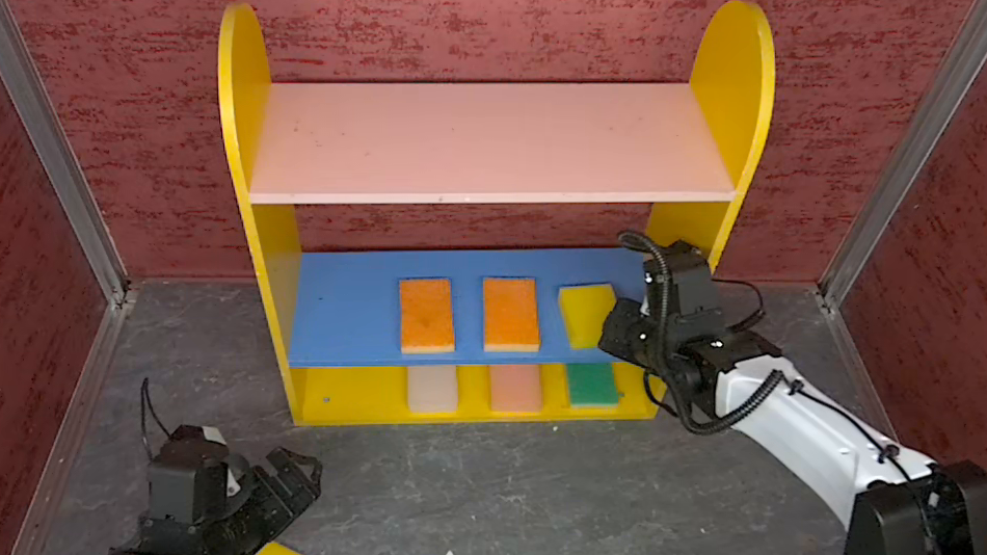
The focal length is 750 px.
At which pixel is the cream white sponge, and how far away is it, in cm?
(433, 386), 106.0 cm
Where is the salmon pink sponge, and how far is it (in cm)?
(516, 386), 107.0 cm
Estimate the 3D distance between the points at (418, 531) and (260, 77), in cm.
57.9
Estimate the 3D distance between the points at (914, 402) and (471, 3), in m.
0.826
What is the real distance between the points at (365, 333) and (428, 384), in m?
0.140
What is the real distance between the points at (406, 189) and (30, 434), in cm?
65.4
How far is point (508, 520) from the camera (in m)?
0.973
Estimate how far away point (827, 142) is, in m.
1.075
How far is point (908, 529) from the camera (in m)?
0.485
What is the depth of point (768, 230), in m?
1.191
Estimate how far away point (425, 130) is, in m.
0.822
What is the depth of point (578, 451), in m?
1.043
